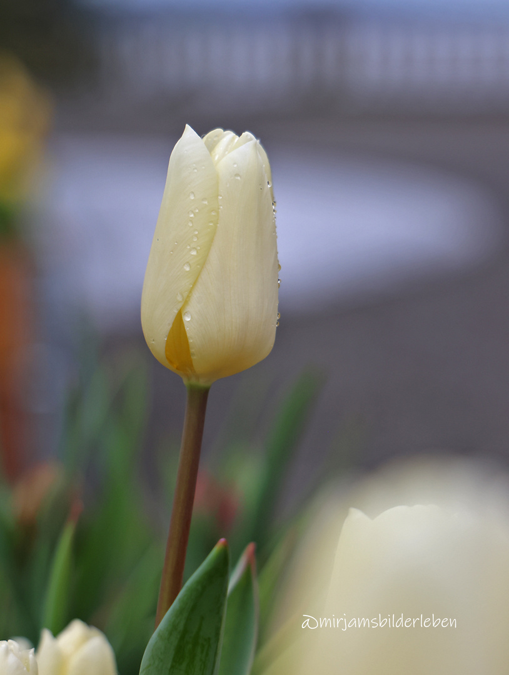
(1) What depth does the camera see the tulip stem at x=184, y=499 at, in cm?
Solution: 24.5 centimeters.
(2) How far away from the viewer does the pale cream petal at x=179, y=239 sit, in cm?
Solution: 23.9 centimeters.
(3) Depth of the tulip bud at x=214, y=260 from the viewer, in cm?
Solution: 24.0 centimeters.
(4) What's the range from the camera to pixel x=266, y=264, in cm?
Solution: 24.1 centimeters.
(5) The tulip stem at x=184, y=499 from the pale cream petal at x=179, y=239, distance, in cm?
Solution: 6.0 centimeters.
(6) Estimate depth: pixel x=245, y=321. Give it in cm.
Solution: 24.0 centimeters.
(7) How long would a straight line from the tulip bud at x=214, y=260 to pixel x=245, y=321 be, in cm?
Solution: 1.6 centimeters.
